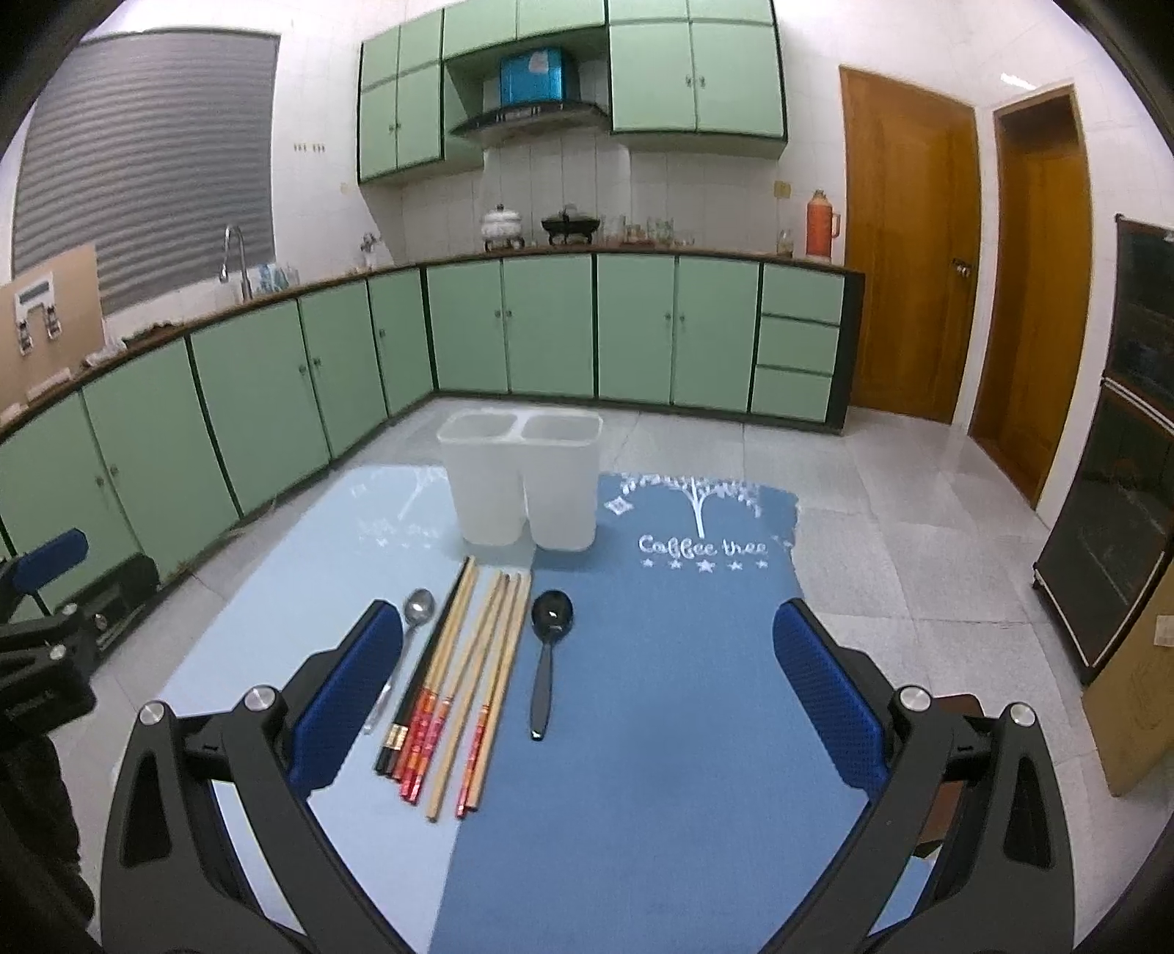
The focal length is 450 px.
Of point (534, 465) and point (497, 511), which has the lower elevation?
point (497, 511)

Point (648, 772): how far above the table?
approx. 0 mm

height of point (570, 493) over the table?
approx. 68 mm

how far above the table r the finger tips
approx. 184 mm

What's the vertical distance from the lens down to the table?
approx. 280 mm

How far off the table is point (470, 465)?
approx. 94 mm

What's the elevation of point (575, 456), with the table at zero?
approx. 107 mm

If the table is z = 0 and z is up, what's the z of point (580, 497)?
approx. 61 mm

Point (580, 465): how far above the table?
approx. 96 mm

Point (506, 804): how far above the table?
approx. 0 mm

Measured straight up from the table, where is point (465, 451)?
approx. 109 mm

